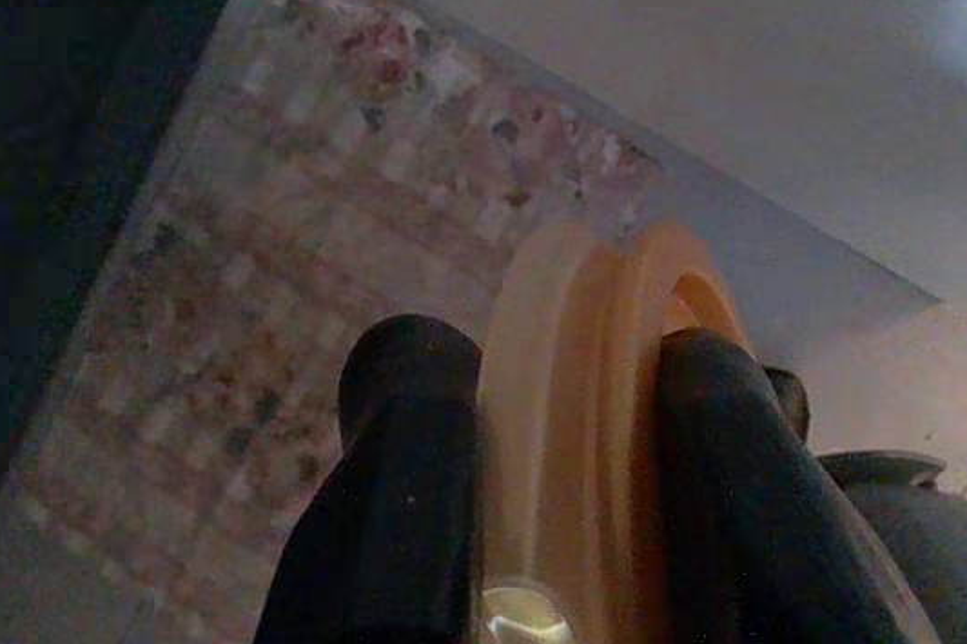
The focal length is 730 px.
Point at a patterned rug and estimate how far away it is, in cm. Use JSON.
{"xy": [367, 171], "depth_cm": 67.6}
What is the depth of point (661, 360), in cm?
8.7
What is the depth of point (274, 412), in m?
0.716
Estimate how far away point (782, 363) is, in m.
0.636
